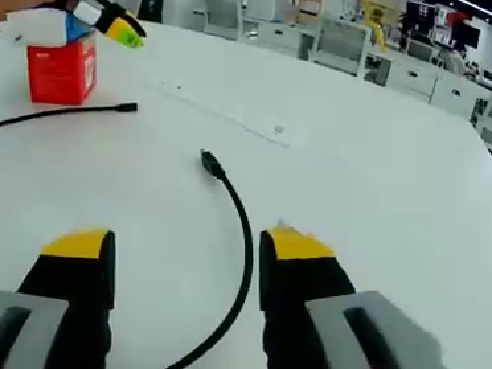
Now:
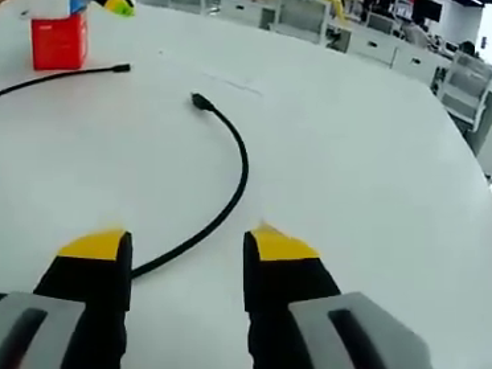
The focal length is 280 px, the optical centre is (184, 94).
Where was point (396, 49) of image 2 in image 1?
[436, 79]
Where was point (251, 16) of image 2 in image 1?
[290, 42]
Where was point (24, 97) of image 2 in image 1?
[14, 133]
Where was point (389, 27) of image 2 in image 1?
[428, 54]
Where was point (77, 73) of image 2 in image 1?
[76, 110]
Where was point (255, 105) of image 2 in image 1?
[280, 164]
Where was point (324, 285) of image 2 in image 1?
on the gripper
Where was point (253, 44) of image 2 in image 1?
[284, 78]
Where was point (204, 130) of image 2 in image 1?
[207, 202]
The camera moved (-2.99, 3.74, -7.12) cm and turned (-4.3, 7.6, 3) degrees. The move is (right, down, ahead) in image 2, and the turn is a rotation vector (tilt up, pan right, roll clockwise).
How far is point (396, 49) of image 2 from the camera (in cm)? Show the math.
Same point in image 1: (436, 79)
Lens distortion: too large to triangulate
Estimated depth ≈ 170.2 cm
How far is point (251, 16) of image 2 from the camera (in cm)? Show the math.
Same point in image 1: (290, 42)
Lens distortion: too large to triangulate
Estimated depth ≈ 227.5 cm
